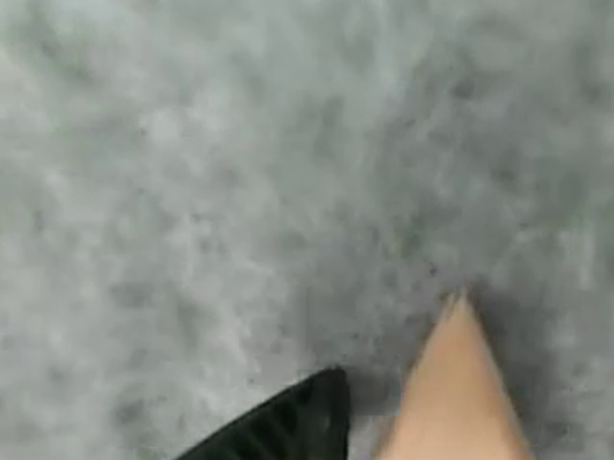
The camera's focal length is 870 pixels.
Find out if point (199, 210) is farther than 50 millimetres from the camera
True or false?
Answer: True.
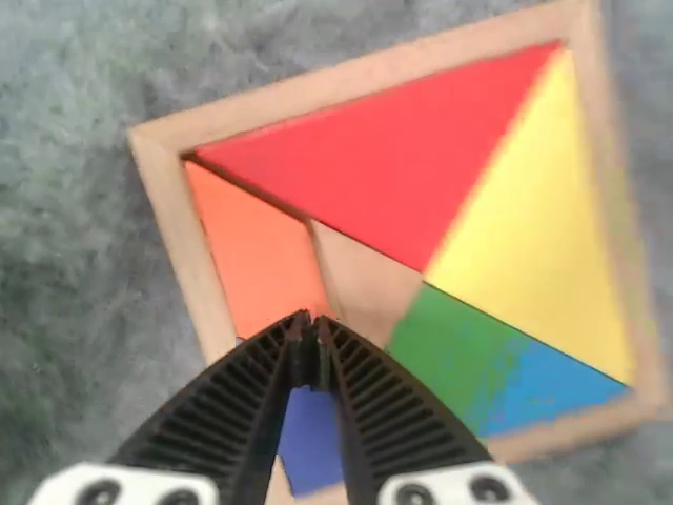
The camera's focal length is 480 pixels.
Find out if point (597, 138) is farther than 60 millimetres from the camera
True or false?
Answer: True.
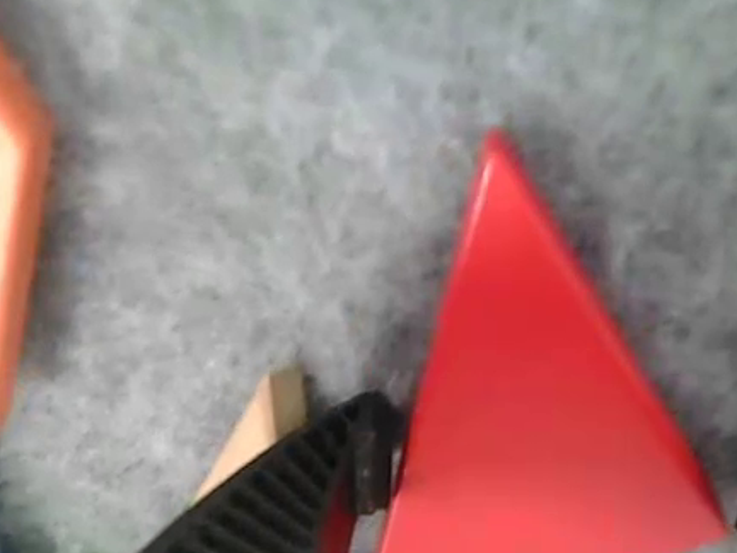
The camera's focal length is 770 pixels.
Find out if the red triangle at (534, 393) is farther than 210 millimetres from the camera
True or false?
Answer: False.
